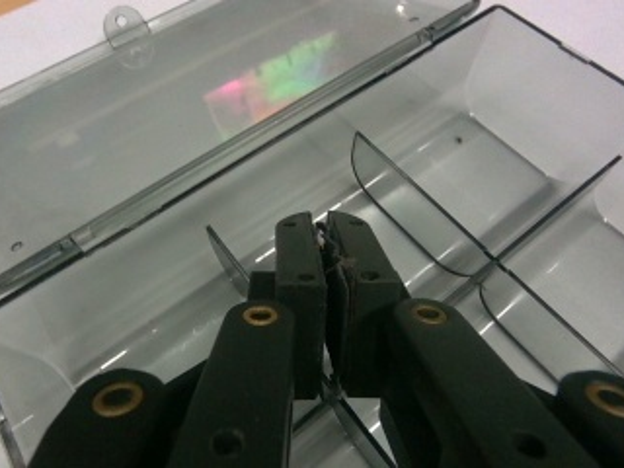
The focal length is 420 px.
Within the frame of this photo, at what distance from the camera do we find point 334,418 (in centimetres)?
12.3

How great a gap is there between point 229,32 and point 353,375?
0.593ft

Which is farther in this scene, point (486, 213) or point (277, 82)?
point (277, 82)

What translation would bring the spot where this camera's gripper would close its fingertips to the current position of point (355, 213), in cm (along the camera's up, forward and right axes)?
(1.5, 4.3, 1.5)

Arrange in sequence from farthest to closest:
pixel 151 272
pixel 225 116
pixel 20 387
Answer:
1. pixel 225 116
2. pixel 151 272
3. pixel 20 387

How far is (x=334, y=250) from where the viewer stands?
9.0 cm

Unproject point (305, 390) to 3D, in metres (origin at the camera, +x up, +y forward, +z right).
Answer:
(-0.028, 0.077, -0.001)

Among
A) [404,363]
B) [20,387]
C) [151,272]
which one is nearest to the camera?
[404,363]

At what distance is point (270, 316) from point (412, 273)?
8.6 cm

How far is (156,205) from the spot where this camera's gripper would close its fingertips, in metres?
0.04

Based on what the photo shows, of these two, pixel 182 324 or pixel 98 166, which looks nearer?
pixel 182 324

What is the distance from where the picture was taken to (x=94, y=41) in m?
0.20

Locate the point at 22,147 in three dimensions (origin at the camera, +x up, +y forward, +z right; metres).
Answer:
(0.036, 0.166, -0.121)

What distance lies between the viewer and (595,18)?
0.700 ft

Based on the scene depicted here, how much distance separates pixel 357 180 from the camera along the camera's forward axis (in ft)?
0.53

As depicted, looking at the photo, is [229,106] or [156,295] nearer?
[156,295]

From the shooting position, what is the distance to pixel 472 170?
0.17 meters

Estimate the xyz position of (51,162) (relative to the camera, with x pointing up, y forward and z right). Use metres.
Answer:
(0.029, 0.163, -0.105)

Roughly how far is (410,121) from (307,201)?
0.06 m

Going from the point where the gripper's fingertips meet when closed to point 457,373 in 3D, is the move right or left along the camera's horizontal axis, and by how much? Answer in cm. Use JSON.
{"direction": "right", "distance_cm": 1.9}

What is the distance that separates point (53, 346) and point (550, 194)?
0.18m

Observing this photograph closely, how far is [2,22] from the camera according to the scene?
20.2cm

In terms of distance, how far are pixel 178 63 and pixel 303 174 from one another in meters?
0.09

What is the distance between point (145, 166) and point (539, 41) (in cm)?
14.4

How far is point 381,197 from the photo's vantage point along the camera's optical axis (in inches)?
6.29

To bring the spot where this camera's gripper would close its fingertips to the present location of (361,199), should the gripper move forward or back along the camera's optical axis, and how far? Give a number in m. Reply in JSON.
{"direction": "forward", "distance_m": 0.045}

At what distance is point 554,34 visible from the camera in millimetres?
207
